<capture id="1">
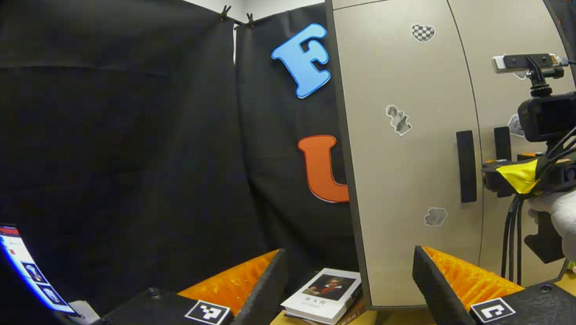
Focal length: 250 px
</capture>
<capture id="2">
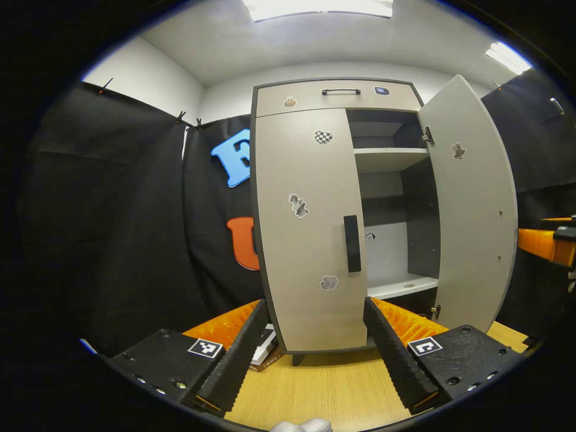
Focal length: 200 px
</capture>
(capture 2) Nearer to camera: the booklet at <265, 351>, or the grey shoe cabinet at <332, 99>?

the grey shoe cabinet

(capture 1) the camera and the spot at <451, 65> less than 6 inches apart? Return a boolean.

false

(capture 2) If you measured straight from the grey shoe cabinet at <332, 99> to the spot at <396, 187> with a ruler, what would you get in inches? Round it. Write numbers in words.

eighteen inches

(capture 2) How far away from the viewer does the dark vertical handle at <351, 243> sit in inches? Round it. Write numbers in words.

sixteen inches

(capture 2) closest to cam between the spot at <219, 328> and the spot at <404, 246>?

the spot at <219, 328>

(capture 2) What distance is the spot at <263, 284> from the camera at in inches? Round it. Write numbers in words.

eighteen inches

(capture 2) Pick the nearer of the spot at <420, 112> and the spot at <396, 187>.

the spot at <420, 112>

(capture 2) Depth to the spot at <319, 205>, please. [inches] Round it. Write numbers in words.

seventeen inches

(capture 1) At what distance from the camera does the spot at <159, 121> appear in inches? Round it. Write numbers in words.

thirty inches

